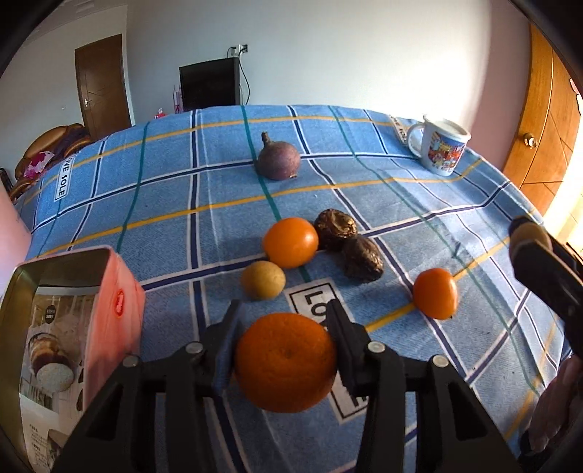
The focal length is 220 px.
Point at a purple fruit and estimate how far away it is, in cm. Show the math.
Position in the image: (279, 160)
Opposite edges: (258, 153), (300, 165)
Size in pixels = √((300 - 258)² + (165 - 153)²) = 44 px
Real size ≈ 4.8 cm
Depth = focal length × real size / size in pixels = 220 × 4.8 / 44 = 24.0 cm
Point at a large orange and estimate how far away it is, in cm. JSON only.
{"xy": [285, 360], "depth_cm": 8.0}
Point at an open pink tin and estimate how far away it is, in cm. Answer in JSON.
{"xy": [106, 255], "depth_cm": 11.0}
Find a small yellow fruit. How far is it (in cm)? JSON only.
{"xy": [263, 280], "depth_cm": 13.3}
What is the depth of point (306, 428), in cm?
8.9
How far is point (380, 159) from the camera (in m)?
0.320
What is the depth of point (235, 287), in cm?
14.9
